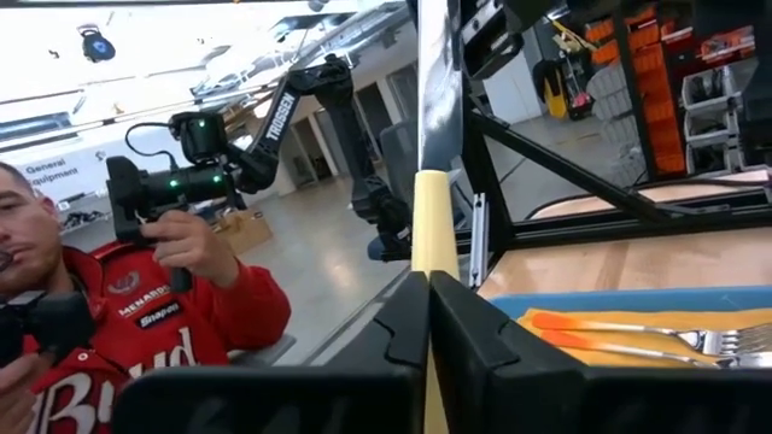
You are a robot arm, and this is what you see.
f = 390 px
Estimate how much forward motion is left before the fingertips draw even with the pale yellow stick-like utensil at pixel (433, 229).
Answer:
0.7 centimetres
